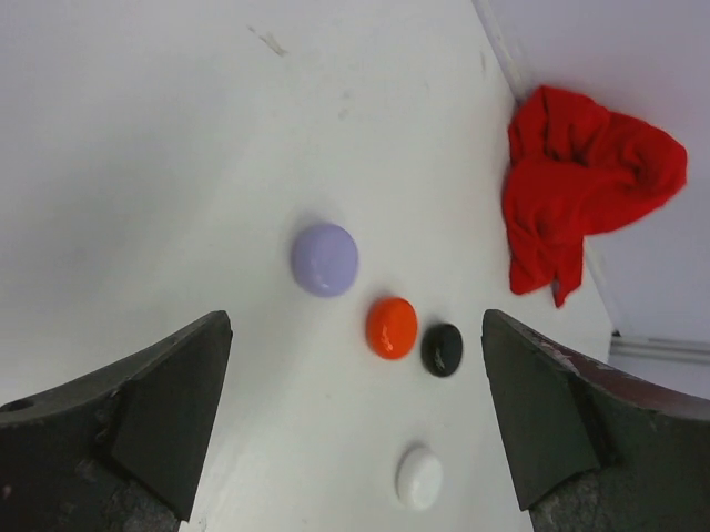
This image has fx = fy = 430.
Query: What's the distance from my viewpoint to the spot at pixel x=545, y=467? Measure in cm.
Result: 10.0 cm
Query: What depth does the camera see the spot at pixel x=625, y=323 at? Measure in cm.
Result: 84.9 cm
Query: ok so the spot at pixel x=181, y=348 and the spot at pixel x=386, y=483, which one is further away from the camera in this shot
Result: the spot at pixel x=386, y=483
